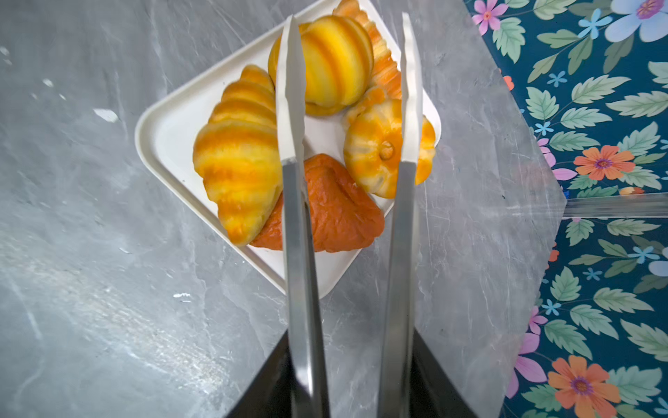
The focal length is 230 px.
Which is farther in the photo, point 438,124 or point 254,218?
point 438,124

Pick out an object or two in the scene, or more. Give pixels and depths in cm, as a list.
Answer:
- fake bread (249, 159): 16.7 cm

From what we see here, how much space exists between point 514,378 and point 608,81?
0.534 m

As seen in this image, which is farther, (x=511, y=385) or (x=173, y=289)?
(x=511, y=385)

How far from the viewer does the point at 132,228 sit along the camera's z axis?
0.187 m

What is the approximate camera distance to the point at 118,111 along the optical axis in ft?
0.617

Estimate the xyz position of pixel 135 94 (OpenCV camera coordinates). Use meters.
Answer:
(-0.178, -0.083, 0.194)

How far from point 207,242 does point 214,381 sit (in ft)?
0.373

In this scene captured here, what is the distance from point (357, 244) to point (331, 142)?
11.3cm

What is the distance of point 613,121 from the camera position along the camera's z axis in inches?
17.10

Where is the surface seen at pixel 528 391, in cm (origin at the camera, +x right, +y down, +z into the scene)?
(32.7, 32.5, 42.8)

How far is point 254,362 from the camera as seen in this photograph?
0.725 ft

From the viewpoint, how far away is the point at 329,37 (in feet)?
0.615

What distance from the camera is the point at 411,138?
0.266 feet

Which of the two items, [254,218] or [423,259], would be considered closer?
[254,218]

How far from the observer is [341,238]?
22.2 centimetres

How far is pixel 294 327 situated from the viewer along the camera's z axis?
71 mm

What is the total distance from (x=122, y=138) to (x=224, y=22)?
0.139 m
